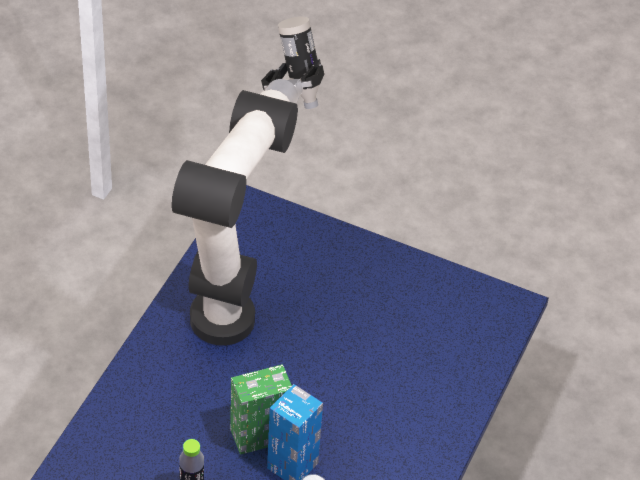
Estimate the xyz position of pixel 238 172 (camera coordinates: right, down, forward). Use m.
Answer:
(-0.149, -0.123, 3.359)

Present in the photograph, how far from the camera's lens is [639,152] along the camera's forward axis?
194.14 inches

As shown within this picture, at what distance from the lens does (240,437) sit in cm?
346.9

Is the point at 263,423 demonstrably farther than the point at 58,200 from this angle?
No

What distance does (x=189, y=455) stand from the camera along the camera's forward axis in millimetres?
3356

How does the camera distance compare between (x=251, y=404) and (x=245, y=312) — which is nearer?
(x=251, y=404)

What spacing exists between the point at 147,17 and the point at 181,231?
809 millimetres

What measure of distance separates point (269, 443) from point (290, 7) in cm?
209.6

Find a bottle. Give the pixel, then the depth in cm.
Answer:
(299, 53), 380.2 cm

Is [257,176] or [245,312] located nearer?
[245,312]

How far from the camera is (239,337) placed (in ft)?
12.050

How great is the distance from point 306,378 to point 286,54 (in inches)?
26.93

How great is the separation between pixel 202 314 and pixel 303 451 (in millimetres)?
425

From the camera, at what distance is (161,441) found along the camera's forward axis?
11.556 ft

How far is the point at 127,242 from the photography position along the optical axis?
4640mm

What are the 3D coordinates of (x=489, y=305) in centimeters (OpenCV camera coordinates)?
(34.8, 13.5, 378.1)

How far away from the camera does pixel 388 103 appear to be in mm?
5010

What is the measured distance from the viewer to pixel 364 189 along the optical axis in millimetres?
4796
